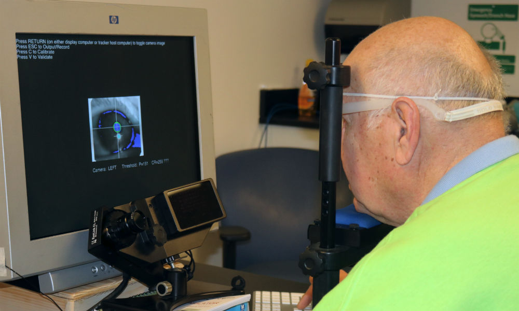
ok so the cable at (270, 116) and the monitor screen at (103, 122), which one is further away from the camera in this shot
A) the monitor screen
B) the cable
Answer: B
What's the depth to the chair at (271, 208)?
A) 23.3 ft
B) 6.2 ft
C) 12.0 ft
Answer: B
